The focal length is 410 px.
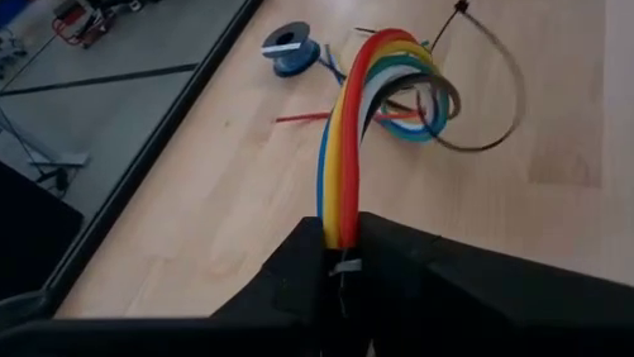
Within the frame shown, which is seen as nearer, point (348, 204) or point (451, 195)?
point (348, 204)

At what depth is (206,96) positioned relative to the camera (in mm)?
563

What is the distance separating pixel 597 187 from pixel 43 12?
5.34m

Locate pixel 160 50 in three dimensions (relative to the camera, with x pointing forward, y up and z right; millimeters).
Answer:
(2867, 922, -1129)

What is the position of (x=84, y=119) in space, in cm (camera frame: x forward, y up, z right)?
(269.1, 39.7, -157.7)

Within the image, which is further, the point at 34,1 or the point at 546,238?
the point at 34,1

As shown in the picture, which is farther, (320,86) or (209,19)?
(209,19)

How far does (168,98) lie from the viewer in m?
2.36

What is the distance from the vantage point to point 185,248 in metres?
0.40

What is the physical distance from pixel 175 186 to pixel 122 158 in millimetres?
1916

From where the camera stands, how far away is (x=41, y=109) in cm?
315.0

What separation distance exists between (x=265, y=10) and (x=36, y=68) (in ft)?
13.98

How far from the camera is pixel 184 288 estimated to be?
373 millimetres

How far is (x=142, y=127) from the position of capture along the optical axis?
7.531 feet

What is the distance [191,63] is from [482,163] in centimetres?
246.3

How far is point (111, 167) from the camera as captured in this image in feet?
7.07

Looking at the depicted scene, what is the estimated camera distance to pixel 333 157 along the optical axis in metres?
0.10

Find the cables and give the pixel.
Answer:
(341, 167)
